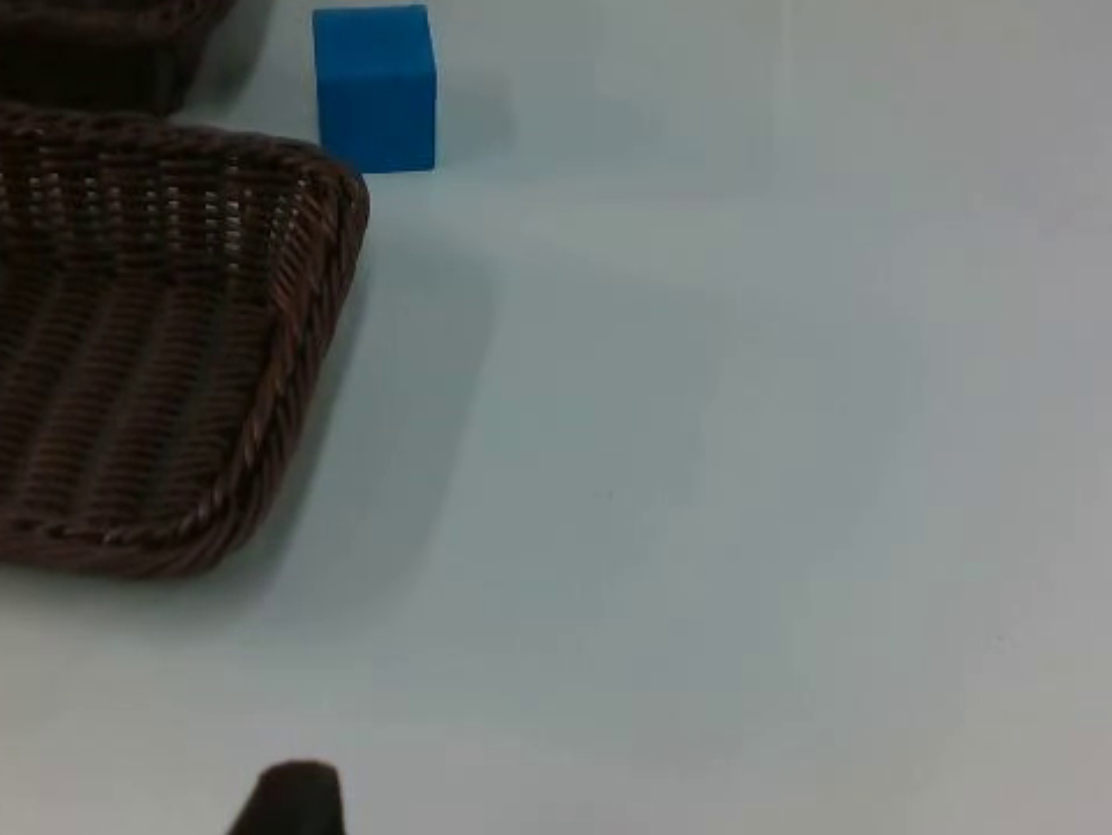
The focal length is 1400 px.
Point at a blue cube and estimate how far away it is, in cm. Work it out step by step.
Position in the image: (377, 84)
Endpoints: (372, 8), (381, 172)
Apparent span = √((381 - 372)² + (172 - 8)²) = 164 px
Actual span ≈ 6.6 cm
Depth = focal length × actual span / apparent span = 1400 × 6.6 / 164 = 56.3 cm
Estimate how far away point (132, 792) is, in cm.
41.8
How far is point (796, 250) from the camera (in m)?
0.57
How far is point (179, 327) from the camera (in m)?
0.52
